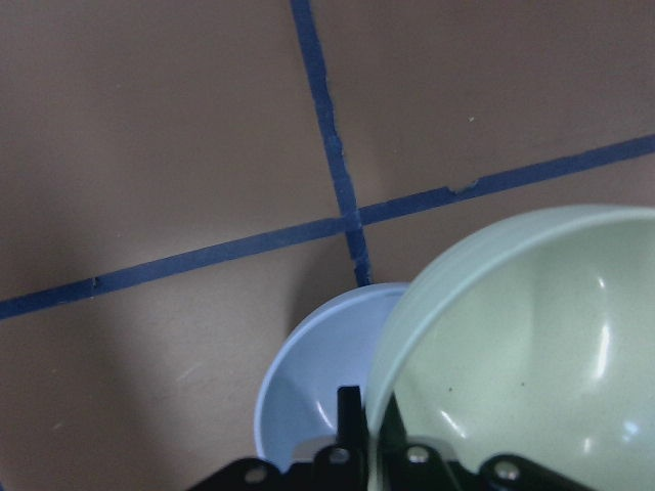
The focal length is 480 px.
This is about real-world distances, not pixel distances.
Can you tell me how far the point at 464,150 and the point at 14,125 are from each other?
0.23 m

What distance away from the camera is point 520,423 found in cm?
18.3

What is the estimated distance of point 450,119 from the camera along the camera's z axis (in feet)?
0.81

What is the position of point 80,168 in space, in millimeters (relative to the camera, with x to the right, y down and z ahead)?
(-125, -39, 238)

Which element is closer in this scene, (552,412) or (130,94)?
(552,412)

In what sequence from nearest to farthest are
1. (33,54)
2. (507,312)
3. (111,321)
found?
(507,312) → (33,54) → (111,321)

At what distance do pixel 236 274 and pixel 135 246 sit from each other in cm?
5.4

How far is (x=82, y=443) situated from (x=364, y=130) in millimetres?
239

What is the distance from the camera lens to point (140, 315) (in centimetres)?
25.8

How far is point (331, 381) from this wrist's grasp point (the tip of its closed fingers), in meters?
0.10

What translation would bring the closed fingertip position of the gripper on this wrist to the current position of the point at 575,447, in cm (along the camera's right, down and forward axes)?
(8.0, 1.8, 1.7)

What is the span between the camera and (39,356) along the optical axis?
0.26 metres

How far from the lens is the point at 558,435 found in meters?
0.18

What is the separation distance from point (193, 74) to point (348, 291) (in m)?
0.14

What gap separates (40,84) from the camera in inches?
8.96

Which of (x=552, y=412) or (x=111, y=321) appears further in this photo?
(x=111, y=321)

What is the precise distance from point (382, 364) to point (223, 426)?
168mm

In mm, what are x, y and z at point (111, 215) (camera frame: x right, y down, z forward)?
(-112, -16, 245)

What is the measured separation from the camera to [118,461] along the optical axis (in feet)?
0.91

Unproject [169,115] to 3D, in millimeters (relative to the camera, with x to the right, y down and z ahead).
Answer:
(-79, -65, 235)

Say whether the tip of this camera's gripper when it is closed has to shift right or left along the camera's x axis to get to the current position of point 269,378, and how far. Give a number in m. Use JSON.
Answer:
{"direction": "left", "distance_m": 0.040}

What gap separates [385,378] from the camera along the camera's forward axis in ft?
0.45

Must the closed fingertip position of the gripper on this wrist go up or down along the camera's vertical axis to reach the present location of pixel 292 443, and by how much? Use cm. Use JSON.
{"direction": "down", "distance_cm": 4.5}

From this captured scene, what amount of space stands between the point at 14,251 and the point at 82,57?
0.344 feet

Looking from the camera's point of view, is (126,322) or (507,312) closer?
(507,312)

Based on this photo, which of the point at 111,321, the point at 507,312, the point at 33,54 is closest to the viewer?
the point at 507,312

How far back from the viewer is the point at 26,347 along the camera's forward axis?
0.26m
